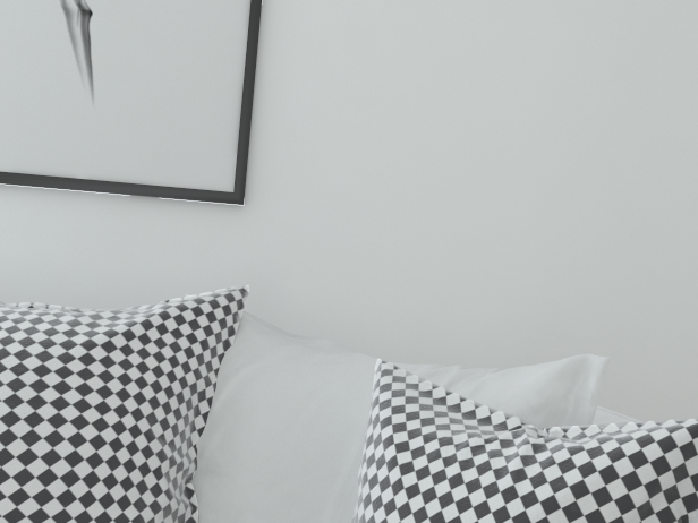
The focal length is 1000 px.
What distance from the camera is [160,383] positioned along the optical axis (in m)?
1.27

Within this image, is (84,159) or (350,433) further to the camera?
(84,159)

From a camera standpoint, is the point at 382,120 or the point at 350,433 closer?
the point at 350,433

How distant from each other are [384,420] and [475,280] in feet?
2.45

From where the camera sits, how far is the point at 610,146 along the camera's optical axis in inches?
72.2

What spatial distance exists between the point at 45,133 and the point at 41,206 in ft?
0.41

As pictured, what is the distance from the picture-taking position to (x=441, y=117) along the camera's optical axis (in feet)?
5.91

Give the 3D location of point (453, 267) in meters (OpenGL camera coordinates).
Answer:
(0.19, -0.01, -1.80)

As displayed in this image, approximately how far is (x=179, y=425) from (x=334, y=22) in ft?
2.73

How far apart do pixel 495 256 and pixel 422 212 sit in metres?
0.16

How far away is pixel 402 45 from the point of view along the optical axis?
180 cm

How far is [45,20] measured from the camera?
5.66ft

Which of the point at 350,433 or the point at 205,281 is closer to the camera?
the point at 350,433

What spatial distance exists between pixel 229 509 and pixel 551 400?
42cm

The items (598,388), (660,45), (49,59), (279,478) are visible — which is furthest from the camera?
(660,45)

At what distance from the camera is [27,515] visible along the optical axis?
3.71 ft

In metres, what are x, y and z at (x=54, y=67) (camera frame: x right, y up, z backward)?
(-0.50, 0.33, -1.73)

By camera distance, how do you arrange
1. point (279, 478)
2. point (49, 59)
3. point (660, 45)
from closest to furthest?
point (279, 478), point (49, 59), point (660, 45)

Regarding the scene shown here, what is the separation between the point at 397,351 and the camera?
1.79m

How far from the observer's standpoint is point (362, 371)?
4.37 ft

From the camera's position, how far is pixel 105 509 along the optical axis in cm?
116

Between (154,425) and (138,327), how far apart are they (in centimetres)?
13

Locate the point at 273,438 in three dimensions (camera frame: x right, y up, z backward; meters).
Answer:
(-0.09, -0.22, -1.28)
